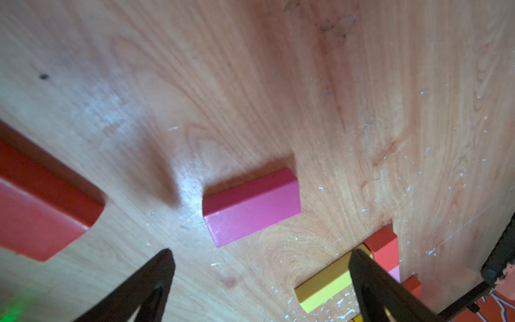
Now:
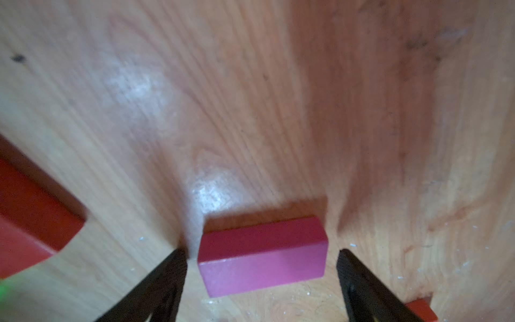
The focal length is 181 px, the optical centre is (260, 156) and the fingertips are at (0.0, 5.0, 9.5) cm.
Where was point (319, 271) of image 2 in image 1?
[297, 207]
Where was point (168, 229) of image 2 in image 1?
[174, 200]
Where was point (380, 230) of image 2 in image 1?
[338, 171]
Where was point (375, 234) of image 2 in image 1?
[335, 176]
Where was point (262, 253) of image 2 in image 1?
[251, 199]
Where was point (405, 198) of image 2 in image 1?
[350, 142]
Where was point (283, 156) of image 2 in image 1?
[253, 123]
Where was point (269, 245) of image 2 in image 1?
[255, 193]
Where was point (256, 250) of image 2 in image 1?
[245, 198]
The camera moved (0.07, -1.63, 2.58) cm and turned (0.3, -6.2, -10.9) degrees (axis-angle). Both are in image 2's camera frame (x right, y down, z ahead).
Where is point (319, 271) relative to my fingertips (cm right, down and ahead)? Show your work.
Match in image 1: (297, 207)
Lens distortion: small, but non-square pixels can throw off triangulation
Depth ≈ 9.1 cm
Right of the camera ≈ 3.0 cm
Down from the camera ≈ 5.4 cm
From the fingertips = (right, down, depth) − fingertips = (3.0, 5.4, 9.1) − (0.0, 5.0, 9.5) = (3.0, 0.4, -0.4) cm
If I closed now, would that point be between the fingertips? maybe
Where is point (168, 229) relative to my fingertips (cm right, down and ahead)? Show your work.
Match in image 1: (174, 200)
Lens distortion: small
Without the rotation = (174, 200) rotated by (-0.3, 6.2, 10.9) degrees = (190, 184)
Disparity in y = 184 − 229 = -45 px
Pixels from centre = 184 − 156 = 28 px
Depth = (focal length × move down − pixels from centre × move ahead) ÷ disparity = (181 × (-1.63) − 28 × 2.58) ÷ (-45) = (-295.03 − 72.24) ÷ (-45) = -367.27 ÷ (-45) = 8.2 cm
Right of the camera ≈ -4.2 cm
Down from the camera ≈ 3.1 cm
From the fingertips = (right, down, depth) − fingertips = (-4.2, 3.1, 8.2) − (0.0, 5.0, 9.5) = (-4.2, -1.9, -1.3) cm
If I closed now, would that point be between the fingertips? no
